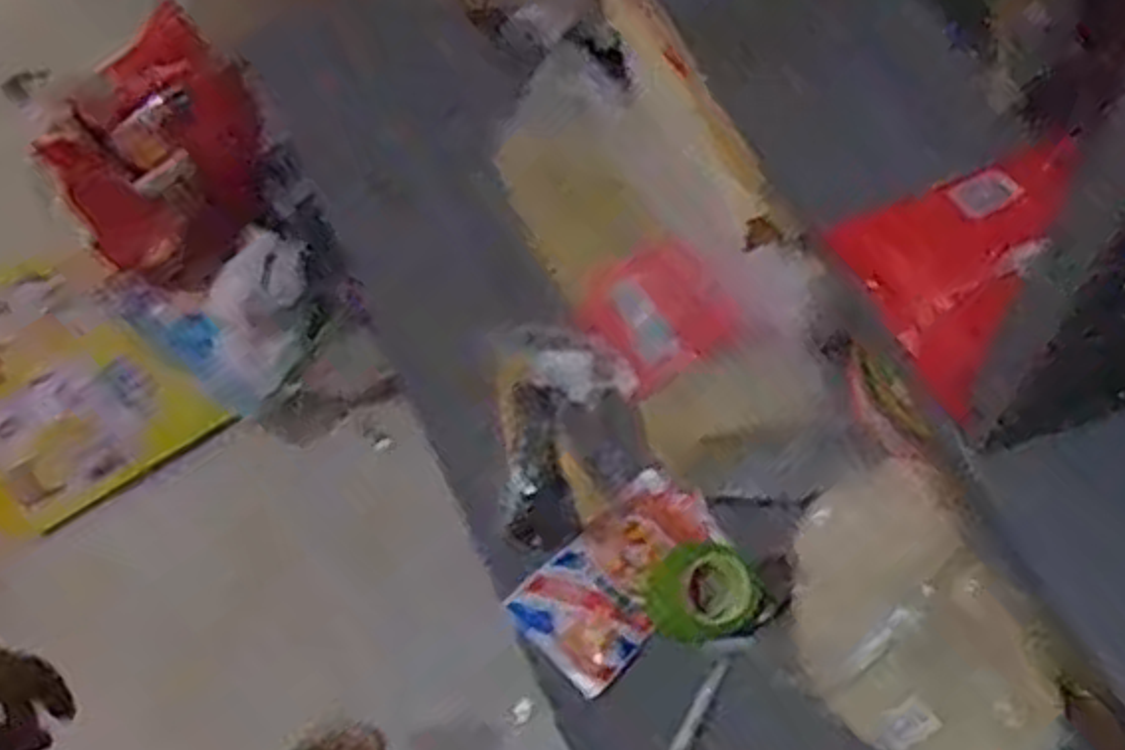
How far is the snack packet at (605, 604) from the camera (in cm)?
90.2
